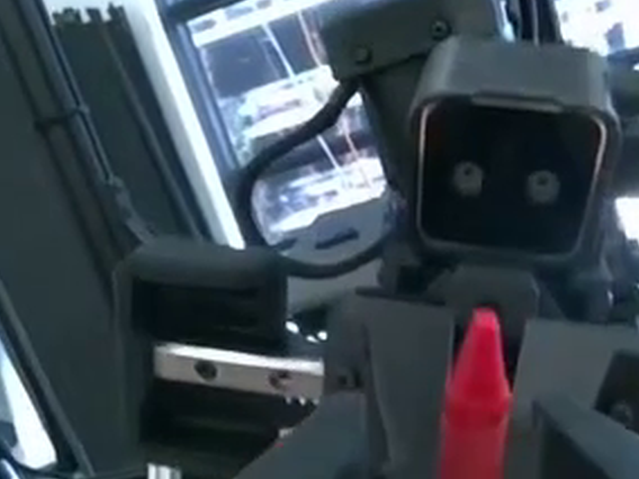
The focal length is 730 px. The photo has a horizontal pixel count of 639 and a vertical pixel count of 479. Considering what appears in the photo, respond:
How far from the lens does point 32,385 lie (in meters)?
2.849

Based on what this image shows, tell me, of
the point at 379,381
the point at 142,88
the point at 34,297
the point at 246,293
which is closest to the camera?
the point at 379,381

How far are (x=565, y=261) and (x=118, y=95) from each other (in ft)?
10.604

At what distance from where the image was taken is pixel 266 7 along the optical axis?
10.801 ft

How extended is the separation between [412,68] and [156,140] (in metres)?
3.156

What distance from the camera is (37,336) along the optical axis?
2841 millimetres

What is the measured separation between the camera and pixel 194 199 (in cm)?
342.8

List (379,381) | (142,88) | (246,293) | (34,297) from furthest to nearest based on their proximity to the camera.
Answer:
1. (142,88)
2. (34,297)
3. (246,293)
4. (379,381)

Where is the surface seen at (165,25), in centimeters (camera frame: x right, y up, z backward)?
(-67.6, 94.9, -341.6)

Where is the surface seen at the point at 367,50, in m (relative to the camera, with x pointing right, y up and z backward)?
(0.018, 0.066, -0.263)

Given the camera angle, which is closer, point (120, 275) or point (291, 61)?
point (120, 275)

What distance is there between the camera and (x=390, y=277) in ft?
0.613

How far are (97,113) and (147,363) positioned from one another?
3127mm

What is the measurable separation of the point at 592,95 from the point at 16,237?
115.34 inches

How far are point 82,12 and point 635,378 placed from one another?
3.388 meters

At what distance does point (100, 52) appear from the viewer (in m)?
3.200

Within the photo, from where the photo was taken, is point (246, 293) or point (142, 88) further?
point (142, 88)

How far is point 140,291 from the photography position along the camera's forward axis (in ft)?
0.618

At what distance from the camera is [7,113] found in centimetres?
286.7

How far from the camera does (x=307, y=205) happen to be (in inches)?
129.47

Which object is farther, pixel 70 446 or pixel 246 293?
pixel 70 446

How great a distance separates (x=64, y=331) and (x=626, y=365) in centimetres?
290.9

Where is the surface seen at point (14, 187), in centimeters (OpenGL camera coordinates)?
(-112.6, 18.7, -285.2)
